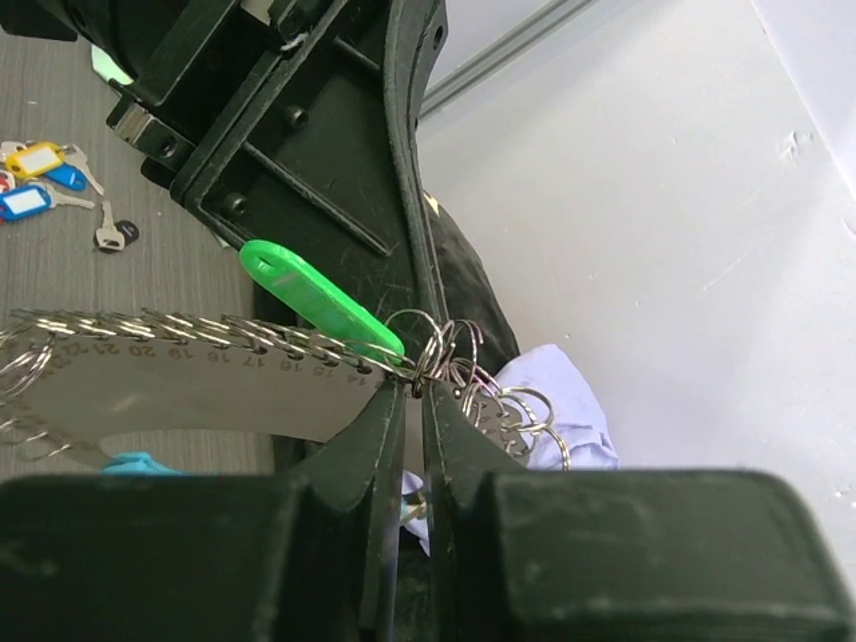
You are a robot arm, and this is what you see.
The true length of the green tag seen at (274, 266), not its pixel size, is 45 mm.
